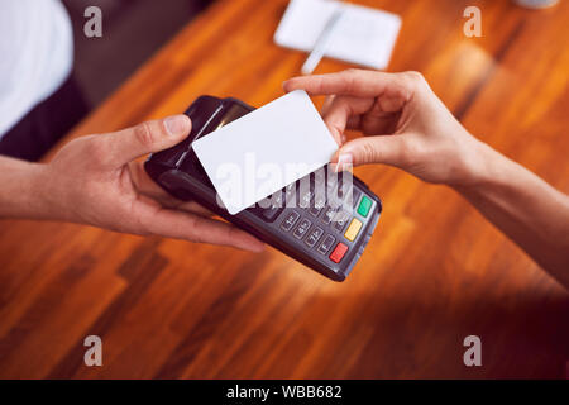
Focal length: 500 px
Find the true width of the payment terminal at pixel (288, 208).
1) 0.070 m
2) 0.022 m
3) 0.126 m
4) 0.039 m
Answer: 1) 0.070 m
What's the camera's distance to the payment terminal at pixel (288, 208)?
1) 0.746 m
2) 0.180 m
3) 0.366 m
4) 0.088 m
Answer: 3) 0.366 m
